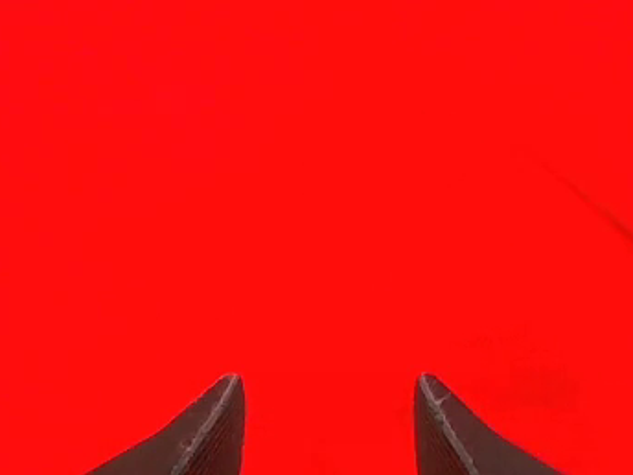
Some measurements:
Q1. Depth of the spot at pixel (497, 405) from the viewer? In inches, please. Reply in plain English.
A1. From the lens, the spot at pixel (497, 405) is about 8.2 inches away.

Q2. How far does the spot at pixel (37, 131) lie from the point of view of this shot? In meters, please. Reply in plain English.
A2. Along the camera's viewing axis, the spot at pixel (37, 131) is 0.257 meters out.

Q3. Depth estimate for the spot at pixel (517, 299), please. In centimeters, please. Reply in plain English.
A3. The estimated depth of the spot at pixel (517, 299) from the camera is 20.9 centimeters.

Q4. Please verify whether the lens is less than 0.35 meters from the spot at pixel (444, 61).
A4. Yep.

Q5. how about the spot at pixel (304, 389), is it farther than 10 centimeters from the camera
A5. Yep.

